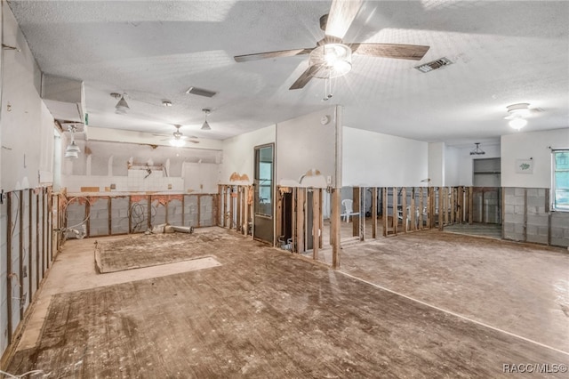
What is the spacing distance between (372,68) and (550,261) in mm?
5276

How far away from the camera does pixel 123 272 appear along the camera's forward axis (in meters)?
4.12

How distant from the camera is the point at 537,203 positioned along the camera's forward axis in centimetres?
657

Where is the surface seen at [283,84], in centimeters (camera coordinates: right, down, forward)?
(-2, -143, 360)

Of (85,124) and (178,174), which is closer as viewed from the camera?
(85,124)

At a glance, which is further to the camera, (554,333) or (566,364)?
(554,333)

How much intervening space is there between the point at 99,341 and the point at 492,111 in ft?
21.7

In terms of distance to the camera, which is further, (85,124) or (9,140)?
(85,124)

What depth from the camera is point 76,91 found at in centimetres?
354

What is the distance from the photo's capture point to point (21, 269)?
259 cm

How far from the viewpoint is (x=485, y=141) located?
27.7ft

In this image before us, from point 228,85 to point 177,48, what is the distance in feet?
3.52

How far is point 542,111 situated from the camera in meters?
4.82

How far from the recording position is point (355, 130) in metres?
6.58

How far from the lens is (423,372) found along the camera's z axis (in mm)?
1990

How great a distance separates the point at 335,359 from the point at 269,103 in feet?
12.3

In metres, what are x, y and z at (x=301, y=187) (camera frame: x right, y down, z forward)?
(0.35, -0.04, 5.30)

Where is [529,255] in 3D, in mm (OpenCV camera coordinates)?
(5008, 1354, 5402)

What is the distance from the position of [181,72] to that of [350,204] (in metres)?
7.44

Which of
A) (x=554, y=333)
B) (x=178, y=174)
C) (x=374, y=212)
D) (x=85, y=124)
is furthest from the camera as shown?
(x=178, y=174)

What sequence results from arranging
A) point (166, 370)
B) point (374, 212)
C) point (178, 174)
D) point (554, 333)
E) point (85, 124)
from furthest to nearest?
point (178, 174)
point (374, 212)
point (85, 124)
point (554, 333)
point (166, 370)

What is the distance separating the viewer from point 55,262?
457 cm

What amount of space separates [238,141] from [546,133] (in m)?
7.81
